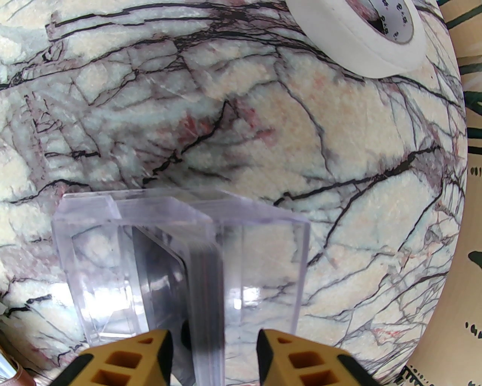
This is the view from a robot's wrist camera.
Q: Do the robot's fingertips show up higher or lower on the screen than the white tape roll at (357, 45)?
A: Lower
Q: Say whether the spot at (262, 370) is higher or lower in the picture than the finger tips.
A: Lower
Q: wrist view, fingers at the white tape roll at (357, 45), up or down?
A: Up
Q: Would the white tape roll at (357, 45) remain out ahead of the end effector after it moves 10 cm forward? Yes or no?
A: No
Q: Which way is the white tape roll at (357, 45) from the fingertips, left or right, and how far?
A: 7.8 cm to the right
